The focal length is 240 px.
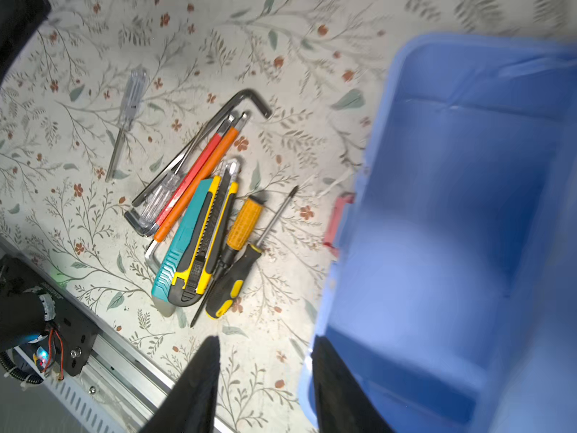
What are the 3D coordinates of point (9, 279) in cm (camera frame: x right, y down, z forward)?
(-42.3, 8.9, 33.1)

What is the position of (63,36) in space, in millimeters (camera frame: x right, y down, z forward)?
(-346, -259, 337)

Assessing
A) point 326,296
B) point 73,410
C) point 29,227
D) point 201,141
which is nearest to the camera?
point 326,296

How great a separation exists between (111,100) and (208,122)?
0.540 feet

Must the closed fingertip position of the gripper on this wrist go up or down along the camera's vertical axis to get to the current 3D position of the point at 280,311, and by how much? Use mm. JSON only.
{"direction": "down", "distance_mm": 46}

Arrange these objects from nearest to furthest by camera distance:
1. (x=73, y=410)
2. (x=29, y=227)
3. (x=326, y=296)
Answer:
(x=326, y=296) < (x=73, y=410) < (x=29, y=227)

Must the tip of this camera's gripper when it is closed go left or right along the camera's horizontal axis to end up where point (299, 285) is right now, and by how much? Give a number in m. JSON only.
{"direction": "right", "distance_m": 0.020}

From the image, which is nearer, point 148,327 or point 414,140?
point 414,140

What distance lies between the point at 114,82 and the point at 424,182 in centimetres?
40.2

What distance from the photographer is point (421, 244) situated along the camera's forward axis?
0.232m

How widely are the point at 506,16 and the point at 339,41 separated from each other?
0.458ft

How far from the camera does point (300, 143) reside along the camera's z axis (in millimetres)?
260

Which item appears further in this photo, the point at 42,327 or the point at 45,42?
the point at 45,42

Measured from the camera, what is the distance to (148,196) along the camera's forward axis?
0.297 meters

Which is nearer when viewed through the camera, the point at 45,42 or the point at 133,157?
the point at 133,157

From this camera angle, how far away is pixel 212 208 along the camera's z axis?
10.33 inches

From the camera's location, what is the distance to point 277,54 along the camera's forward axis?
268 mm

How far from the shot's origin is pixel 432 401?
8.90 inches

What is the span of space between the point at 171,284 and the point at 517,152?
1.132ft

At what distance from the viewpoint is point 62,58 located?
13.22 inches

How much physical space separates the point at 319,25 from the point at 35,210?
46.5cm

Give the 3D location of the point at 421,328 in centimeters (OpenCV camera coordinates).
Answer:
(11.7, 9.3, 23.0)

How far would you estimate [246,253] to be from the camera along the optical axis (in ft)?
0.842

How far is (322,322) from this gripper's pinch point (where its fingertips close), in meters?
0.091

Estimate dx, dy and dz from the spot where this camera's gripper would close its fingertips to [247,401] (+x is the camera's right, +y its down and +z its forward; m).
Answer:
(-0.035, 0.138, 0.168)

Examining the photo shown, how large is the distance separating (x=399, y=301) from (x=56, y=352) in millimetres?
434

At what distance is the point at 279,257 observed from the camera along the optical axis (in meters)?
0.262
